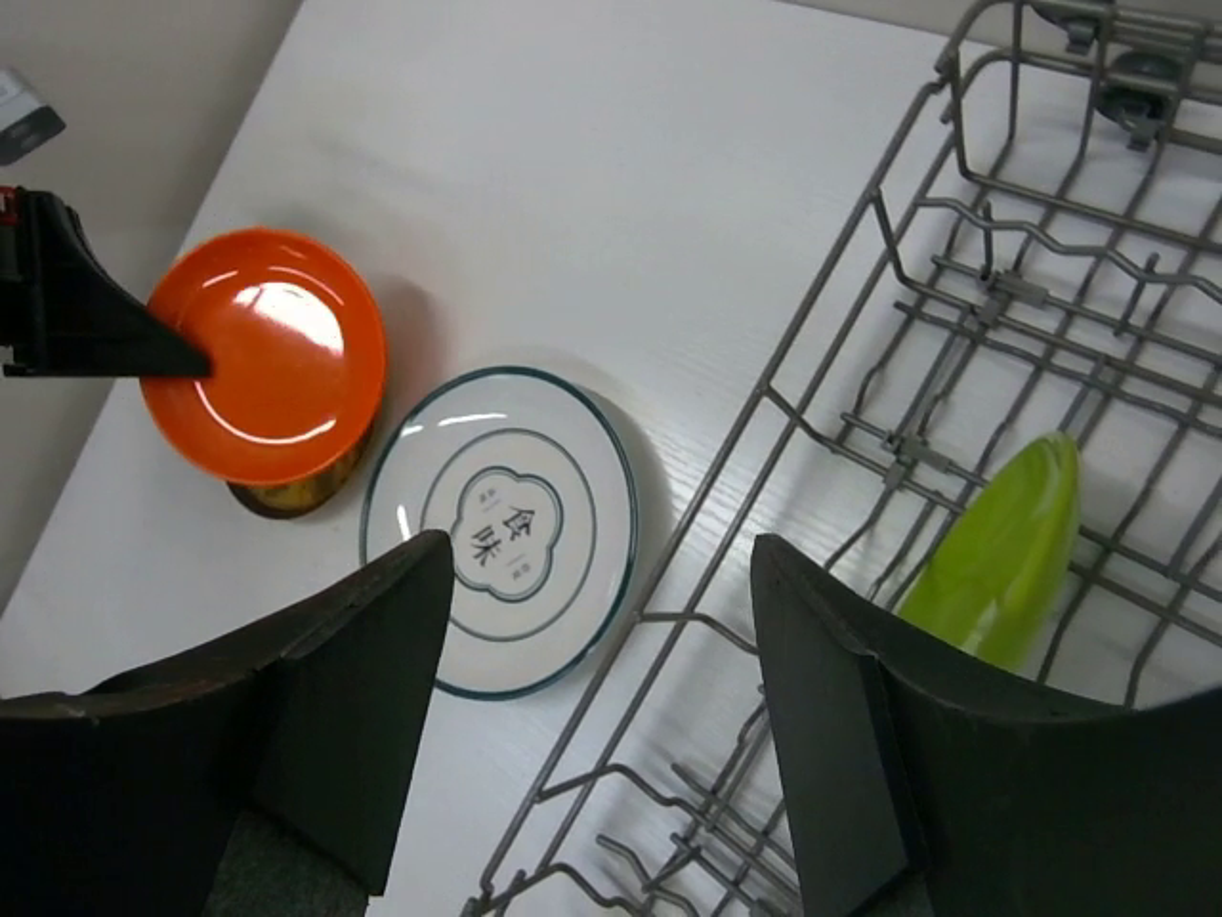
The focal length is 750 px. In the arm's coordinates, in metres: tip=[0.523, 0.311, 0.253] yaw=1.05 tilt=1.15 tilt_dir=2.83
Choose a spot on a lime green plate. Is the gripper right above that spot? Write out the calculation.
Lime green plate: pixel (982, 597)
Where the gripper would land: (824, 599)
Error right in the image ≈ 0.067 m
Error up in the image ≈ -0.005 m
Image right, in the arm's axes = (cos(yaw), sin(yaw)) = (cos(1.05), sin(1.05)) = (0.498, 0.867)
Image up, in the arm's axes = (-sin(yaw), cos(yaw)) = (-0.867, 0.498)
Move = error right × image right + error up × image up = 0.067 × (0.498, 0.867) + (-0.005) × (-0.867, 0.498) = (0.038, 0.056) m
New position = tip + move = (0.523, 0.311) + (0.038, 0.056) = (0.561, 0.367) m
Distance to move = √(0.038² + 0.056²) = 0.068 m
Lined up (within 0.02 m)? 0.068 ≥ 0.02, so no
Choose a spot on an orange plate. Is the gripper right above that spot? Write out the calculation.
Orange plate: pixel (287, 319)
Where the gripper would land: (824, 599)
Error right in the image ≈ -0.311 m
Error up in the image ≈ 0.173 m
Image right, in the arm's axes = (cos(yaw), sin(yaw)) = (cos(1.05), sin(1.05)) = (0.498, 0.867)
Image up, in the arm's axes = (-sin(yaw), cos(yaw)) = (-0.867, 0.498)
Move = error right × image right + error up × image up = -0.311 × (0.498, 0.867) + 0.173 × (-0.867, 0.498) = (-0.305, -0.183) m
New position = tip + move = (0.523, 0.311) + (-0.305, -0.183) = (0.218, 0.128) m
Distance to move = √((-0.305)² + (-0.183)²) = 0.356 m
Lined up (within 0.02 m)? 0.356 ≥ 0.02, so no
